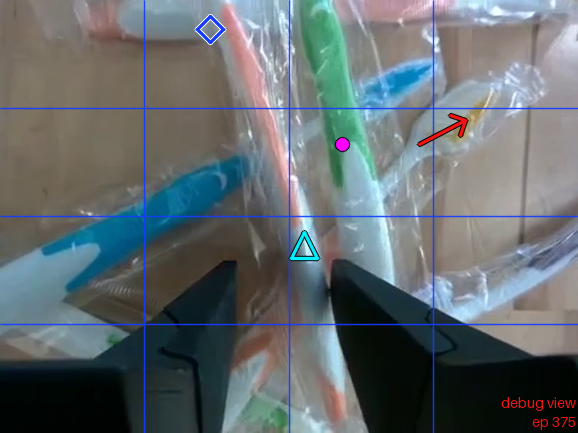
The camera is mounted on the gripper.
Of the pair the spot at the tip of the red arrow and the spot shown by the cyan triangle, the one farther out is the spot at the tip of the red arrow.
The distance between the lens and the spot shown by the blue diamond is 11.5cm.
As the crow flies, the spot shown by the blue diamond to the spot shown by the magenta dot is 5.3cm.
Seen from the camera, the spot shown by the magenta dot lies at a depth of 11.3cm.
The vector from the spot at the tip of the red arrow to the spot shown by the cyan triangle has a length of 8.1cm.
